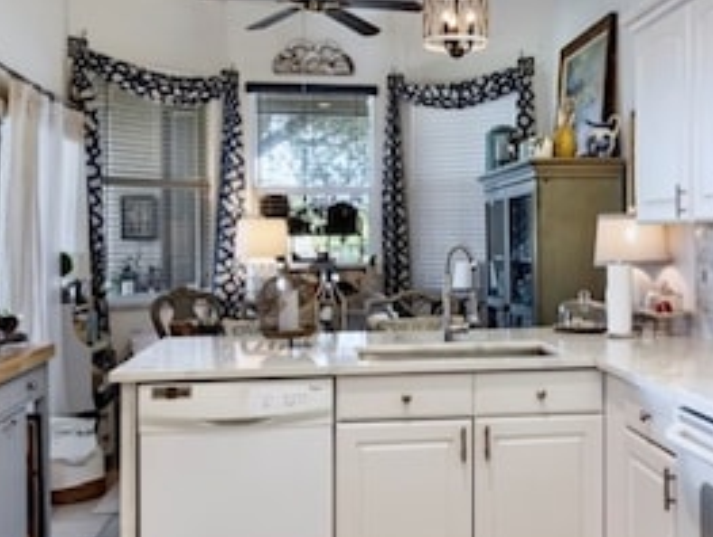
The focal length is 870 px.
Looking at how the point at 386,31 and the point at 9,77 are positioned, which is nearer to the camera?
the point at 9,77

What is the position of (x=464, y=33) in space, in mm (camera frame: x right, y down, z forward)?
(440, -936, 3385)

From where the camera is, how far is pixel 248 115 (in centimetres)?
643

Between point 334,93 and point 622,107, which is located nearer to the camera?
point 622,107

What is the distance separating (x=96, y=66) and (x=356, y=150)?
1.87 m

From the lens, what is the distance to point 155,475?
2.95 metres

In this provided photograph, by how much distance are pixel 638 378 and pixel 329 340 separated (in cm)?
137

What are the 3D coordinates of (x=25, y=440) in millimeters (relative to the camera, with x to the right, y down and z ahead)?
(-1200, 630, 3420)

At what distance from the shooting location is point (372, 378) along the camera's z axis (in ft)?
9.80

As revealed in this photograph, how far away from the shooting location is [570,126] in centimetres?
464

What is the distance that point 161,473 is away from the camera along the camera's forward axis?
2.95 meters

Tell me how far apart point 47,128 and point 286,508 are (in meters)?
3.01

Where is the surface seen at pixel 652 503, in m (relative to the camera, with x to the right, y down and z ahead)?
(0.91, 0.72, 2.60)

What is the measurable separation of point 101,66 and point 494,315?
9.71ft

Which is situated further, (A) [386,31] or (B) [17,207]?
(A) [386,31]

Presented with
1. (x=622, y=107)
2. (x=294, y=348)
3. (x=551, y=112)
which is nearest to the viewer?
(x=294, y=348)

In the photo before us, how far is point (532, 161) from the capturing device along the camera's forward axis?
4.31 m

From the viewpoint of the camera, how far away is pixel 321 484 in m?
2.98

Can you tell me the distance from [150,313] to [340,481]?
324 centimetres

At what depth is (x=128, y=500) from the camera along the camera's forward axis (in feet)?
9.68

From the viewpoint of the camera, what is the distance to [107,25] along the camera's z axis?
19.1 feet

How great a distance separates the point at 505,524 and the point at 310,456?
2.37 ft

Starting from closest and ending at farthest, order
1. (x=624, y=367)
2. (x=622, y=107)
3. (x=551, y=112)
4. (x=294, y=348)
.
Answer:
(x=624, y=367) < (x=294, y=348) < (x=622, y=107) < (x=551, y=112)
